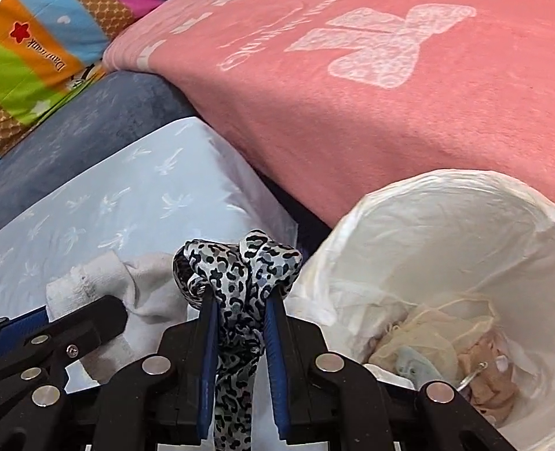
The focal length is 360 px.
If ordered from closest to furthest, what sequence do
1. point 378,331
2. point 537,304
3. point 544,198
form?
1. point 544,198
2. point 537,304
3. point 378,331

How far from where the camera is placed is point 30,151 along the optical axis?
80.3 centimetres

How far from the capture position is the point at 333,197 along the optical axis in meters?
0.49

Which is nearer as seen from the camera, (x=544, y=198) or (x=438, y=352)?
(x=544, y=198)

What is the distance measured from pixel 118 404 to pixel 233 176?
39.7cm

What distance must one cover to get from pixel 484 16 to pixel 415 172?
0.30 meters

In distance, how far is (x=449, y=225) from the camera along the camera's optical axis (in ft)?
1.05

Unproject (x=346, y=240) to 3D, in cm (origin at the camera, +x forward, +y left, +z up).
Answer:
(28.5, -5.5, -1.2)

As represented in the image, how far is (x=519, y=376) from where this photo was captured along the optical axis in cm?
29.5

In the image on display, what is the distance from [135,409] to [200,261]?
0.06 meters

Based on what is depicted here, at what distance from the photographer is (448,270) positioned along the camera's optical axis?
0.36 metres

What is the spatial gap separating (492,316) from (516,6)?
1.504 ft

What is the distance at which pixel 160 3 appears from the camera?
101.0cm

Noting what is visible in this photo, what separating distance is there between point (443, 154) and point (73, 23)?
1078mm

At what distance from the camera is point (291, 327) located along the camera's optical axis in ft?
0.31

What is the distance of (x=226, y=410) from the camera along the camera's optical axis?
0.375 ft

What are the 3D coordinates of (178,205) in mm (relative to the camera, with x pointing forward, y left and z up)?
(409, 116, 23)

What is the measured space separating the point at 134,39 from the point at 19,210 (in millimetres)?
599

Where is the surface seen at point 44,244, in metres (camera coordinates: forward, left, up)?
(0.455, 0.345, -0.031)

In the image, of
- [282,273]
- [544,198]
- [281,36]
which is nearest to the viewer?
[282,273]

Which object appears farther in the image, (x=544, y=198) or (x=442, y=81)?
(x=442, y=81)

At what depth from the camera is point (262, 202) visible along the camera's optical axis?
54.0 centimetres

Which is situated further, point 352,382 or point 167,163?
point 167,163
